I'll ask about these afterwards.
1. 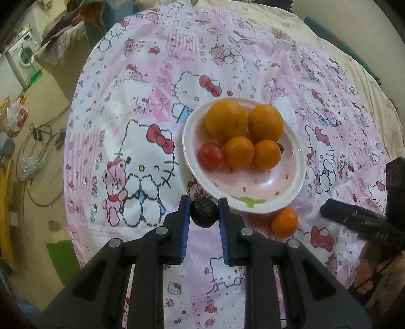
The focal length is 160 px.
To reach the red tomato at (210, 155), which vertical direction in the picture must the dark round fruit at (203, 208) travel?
Up.
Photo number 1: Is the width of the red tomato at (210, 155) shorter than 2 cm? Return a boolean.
False
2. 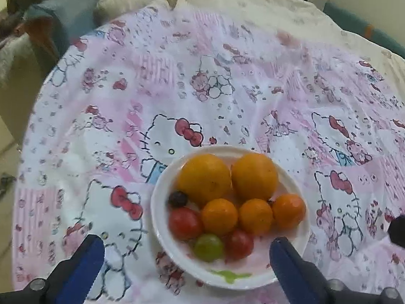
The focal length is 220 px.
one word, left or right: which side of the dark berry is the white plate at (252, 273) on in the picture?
Right.
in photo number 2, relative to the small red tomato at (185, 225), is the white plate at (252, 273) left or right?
Right.
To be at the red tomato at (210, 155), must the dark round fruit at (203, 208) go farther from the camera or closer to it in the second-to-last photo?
Farther.
